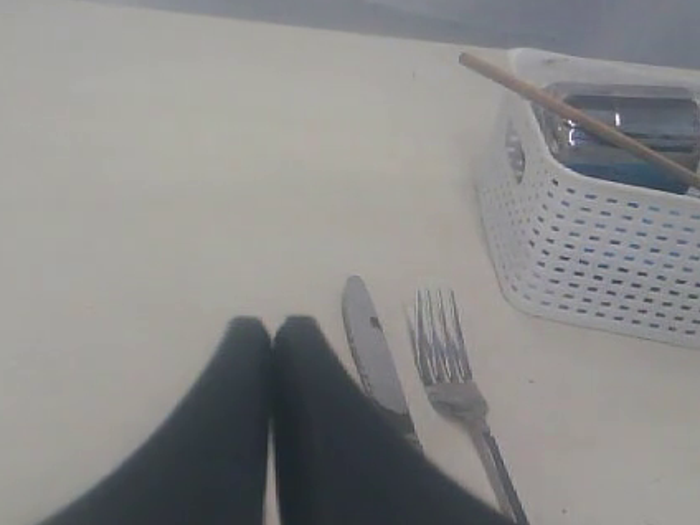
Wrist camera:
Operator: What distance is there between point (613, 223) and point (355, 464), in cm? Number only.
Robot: 34.6
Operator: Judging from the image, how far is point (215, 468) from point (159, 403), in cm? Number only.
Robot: 27.8
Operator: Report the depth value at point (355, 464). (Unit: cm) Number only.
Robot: 7.9
